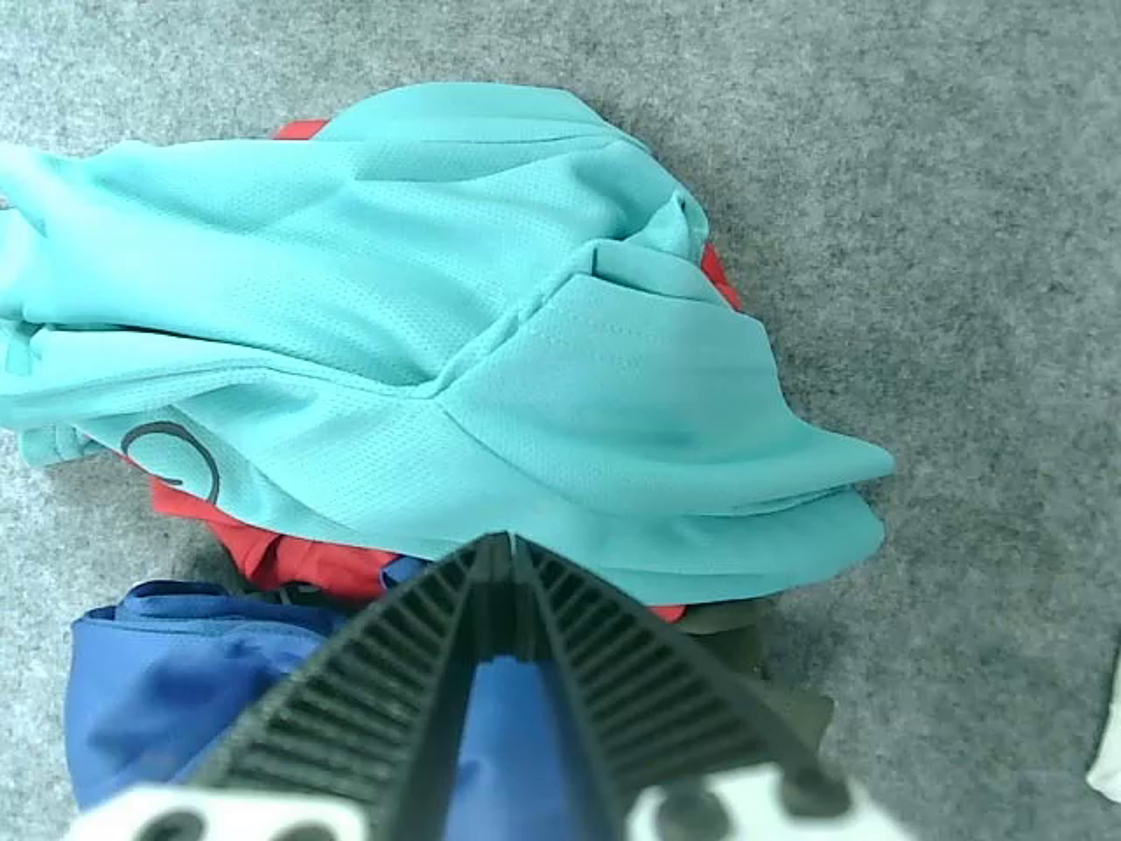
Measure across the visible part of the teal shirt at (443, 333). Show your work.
Actual size ≈ 13.7 cm
Edges: (401, 551), (492, 85)
Size in pixels = √((492 - 401)² + (551 - 85)²) = 475 px
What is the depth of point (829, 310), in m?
0.268
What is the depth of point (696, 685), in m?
0.094
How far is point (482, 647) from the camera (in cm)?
12.0
